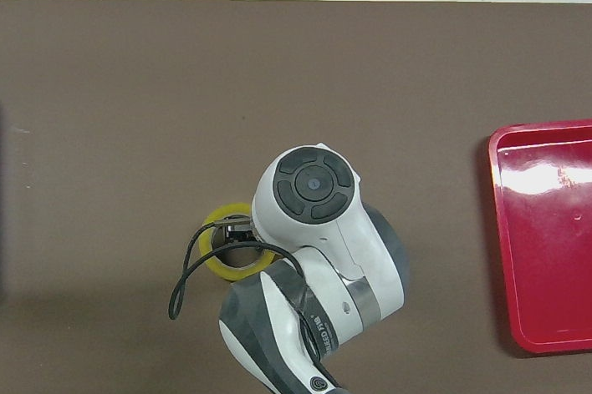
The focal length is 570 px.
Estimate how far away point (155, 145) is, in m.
0.876
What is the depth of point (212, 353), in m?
0.842
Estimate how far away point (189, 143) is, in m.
0.876
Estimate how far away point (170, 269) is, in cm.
85.1
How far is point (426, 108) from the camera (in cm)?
88.1
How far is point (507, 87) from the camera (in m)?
0.882
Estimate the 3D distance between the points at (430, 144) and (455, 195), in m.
0.087
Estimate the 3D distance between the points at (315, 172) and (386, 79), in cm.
47.4
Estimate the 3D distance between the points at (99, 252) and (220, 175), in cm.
21.4
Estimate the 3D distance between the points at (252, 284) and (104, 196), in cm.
42.3
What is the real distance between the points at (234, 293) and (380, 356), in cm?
40.9
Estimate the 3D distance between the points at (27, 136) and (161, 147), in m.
0.207
